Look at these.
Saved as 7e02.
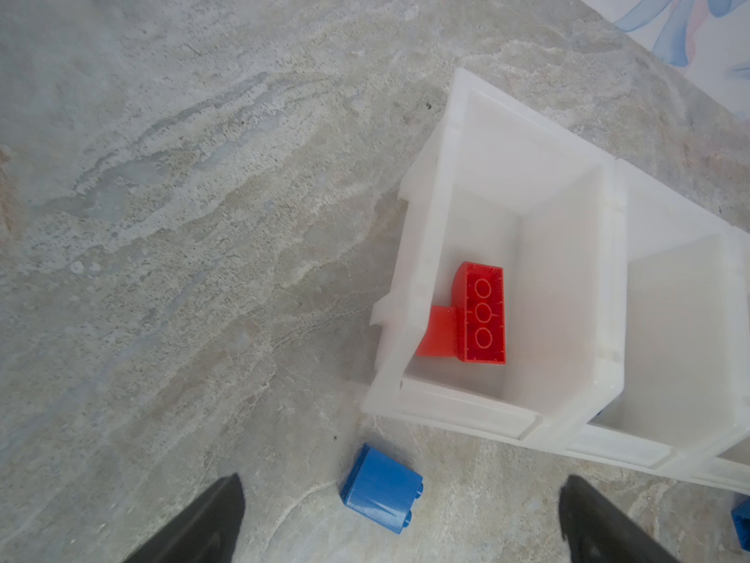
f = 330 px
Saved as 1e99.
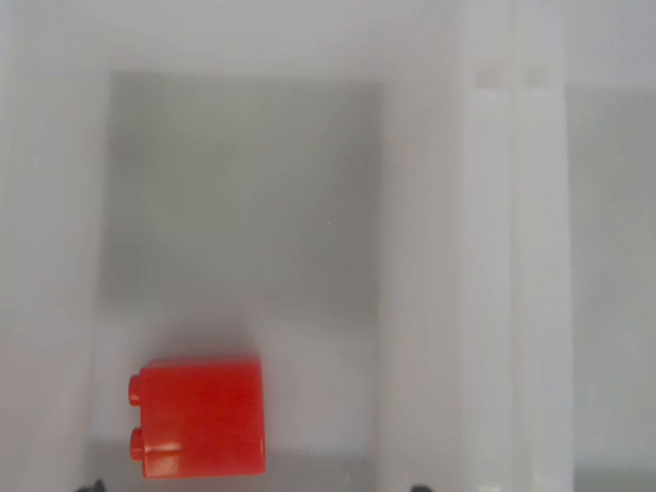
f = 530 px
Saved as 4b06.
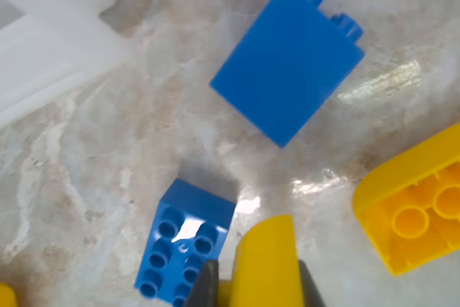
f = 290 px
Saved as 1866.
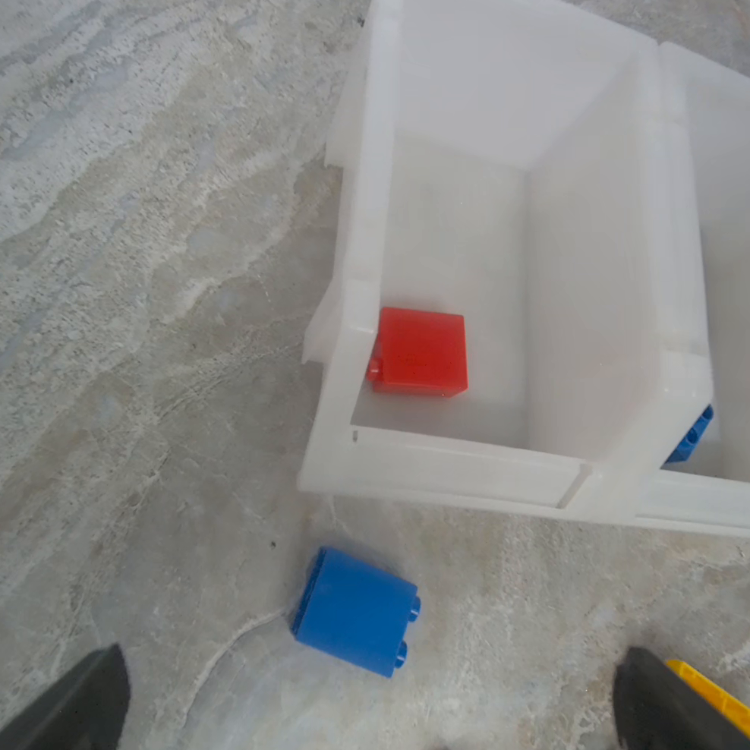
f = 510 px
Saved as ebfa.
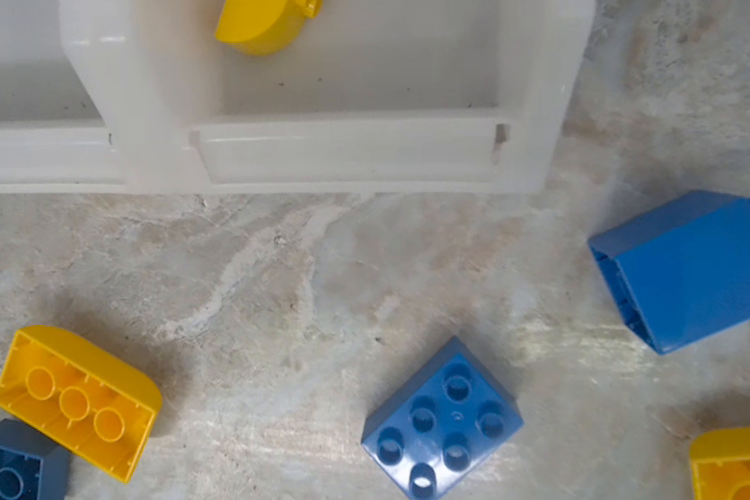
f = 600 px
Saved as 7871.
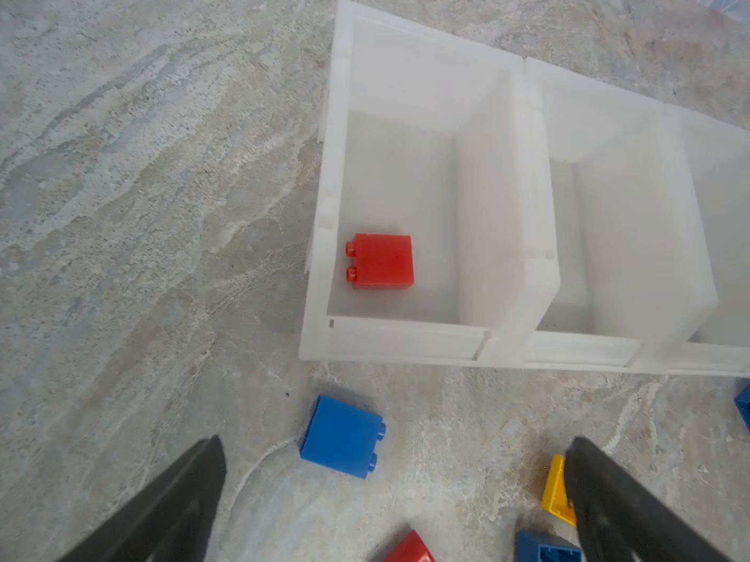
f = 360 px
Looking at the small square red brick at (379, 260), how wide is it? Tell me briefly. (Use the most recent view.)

Approximately 39 mm.

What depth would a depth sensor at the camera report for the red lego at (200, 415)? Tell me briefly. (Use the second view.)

Roughly 164 mm.

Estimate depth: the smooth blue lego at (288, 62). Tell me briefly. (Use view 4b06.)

The camera is 90 mm from the smooth blue lego at (288, 62).

